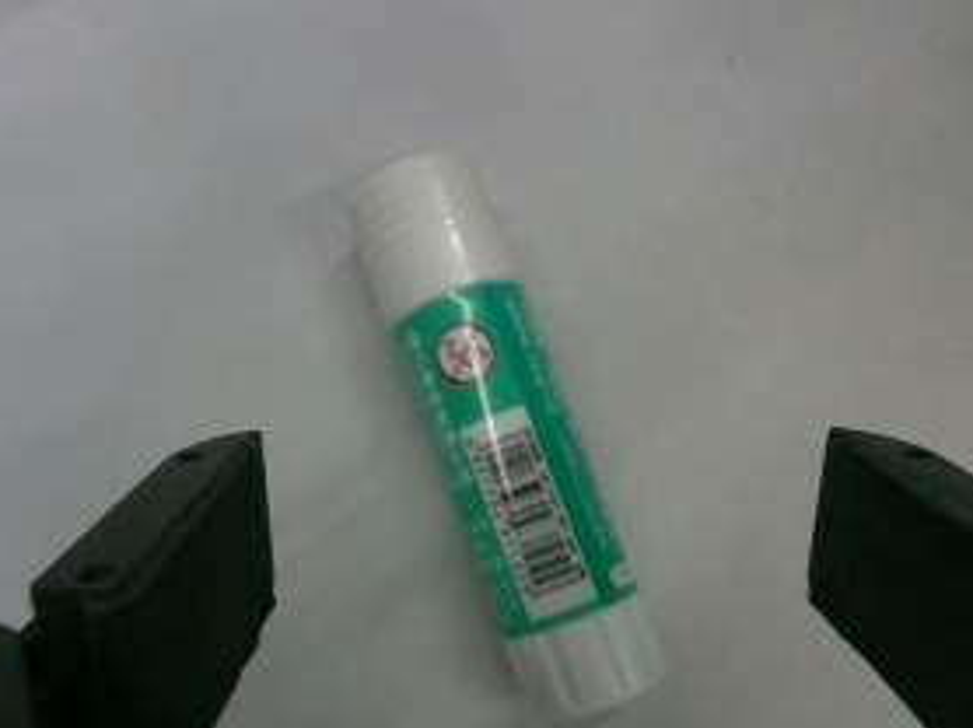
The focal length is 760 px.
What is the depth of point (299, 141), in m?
0.15
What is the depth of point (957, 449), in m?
0.16
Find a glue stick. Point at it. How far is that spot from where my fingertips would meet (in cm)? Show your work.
Where the fingertips would meet: at (551, 464), depth ≈ 11.2 cm
Glue stick: at (435, 253), depth ≈ 12.7 cm
Ahead = object depth - fingertip depth = 12.7 - 11.2 = 1.5 cm
Right of the fingertips ≈ -1.8 cm
Down from the fingertips ≈ -3.4 cm
Distance = √(ahead² + right² + down²) = √(1.5² + (-1.8)² + (-3.4)²) = 4.1 cm
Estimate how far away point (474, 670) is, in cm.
13.6
